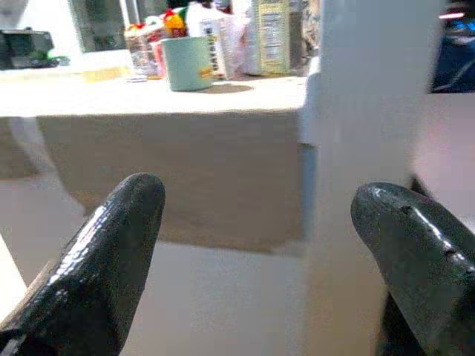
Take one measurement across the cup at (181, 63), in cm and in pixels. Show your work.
Physical size ≈ 6.9 cm
Endpoints: (166, 66), (209, 59)
Apparent size = √((209 − 166)² + (66 − 59)²) = 44 px
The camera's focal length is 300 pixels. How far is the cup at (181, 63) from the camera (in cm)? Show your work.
Distance = focal length × physical size ÷ apparent size = 300 × 6.9 ÷ 44 = 47.0 cm
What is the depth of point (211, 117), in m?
0.308
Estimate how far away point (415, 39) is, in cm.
24.3
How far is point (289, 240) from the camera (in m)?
0.353
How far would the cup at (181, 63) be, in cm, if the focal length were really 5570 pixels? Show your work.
Distance = focal length × physical size ÷ apparent size = 5570 × 6.9 ÷ 44 = 873.5 cm
